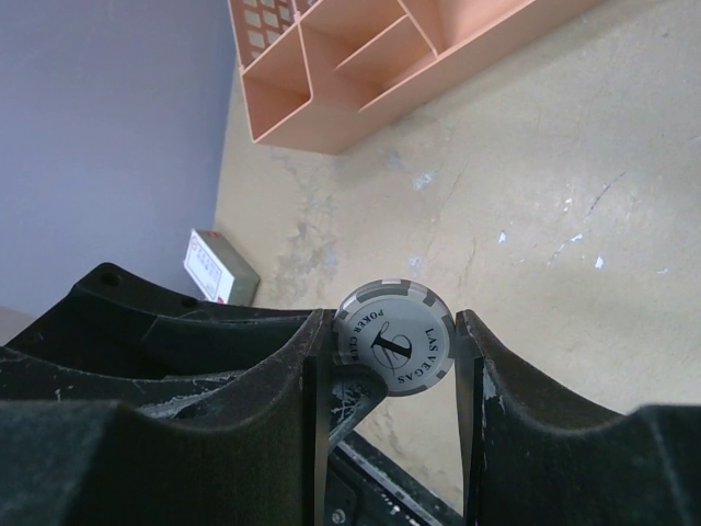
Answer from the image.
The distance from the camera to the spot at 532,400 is 3.0 inches.
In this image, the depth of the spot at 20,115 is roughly 19.8 inches.
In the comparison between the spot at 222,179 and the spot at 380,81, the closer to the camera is the spot at 380,81.
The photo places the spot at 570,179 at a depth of 11.7 inches.
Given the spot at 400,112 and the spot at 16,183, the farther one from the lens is the spot at 16,183.
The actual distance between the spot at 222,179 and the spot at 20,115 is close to 8.1 inches.
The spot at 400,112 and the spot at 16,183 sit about 15.8 inches from each other.
